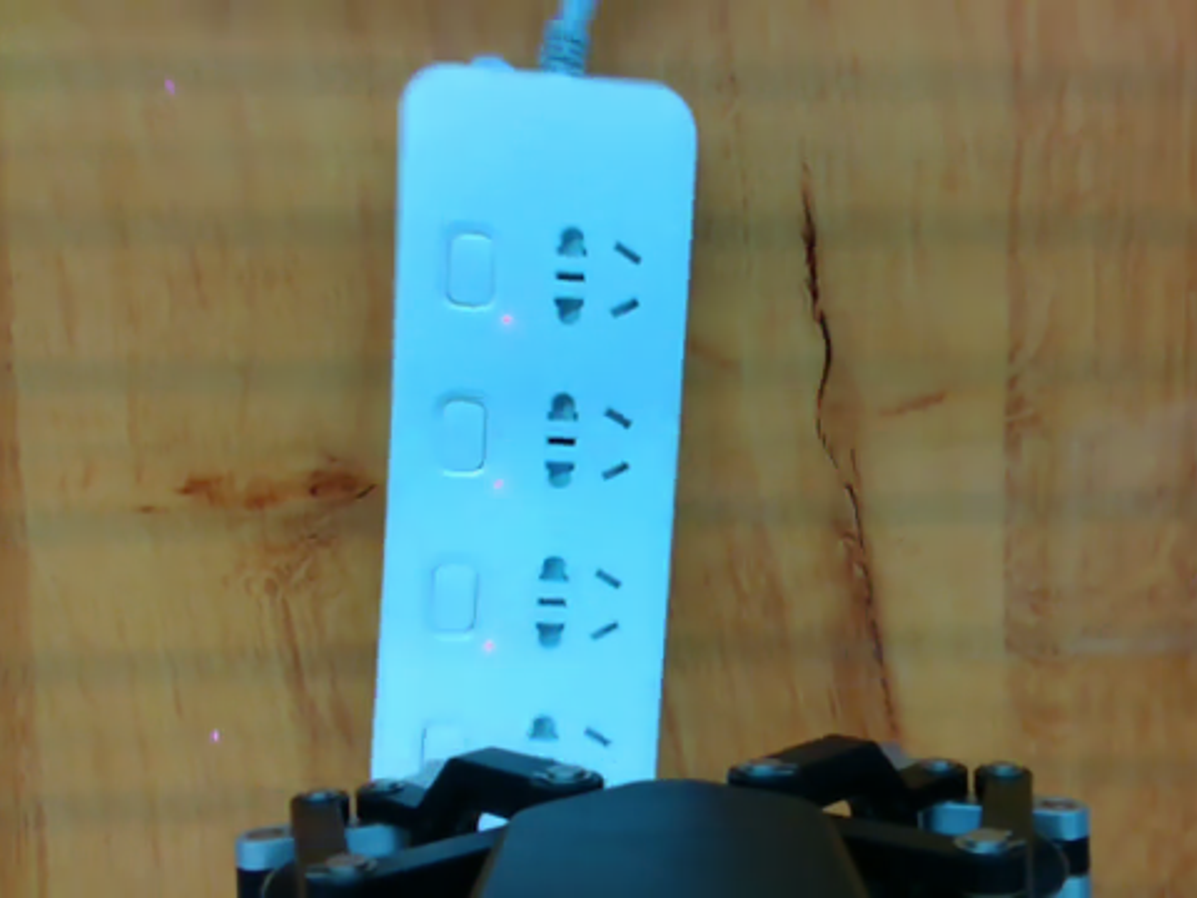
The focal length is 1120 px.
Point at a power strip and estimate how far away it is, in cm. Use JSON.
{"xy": [572, 627], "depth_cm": 28.7}
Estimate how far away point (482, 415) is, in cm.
28.0
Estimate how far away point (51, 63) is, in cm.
31.8
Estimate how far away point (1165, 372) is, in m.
0.36
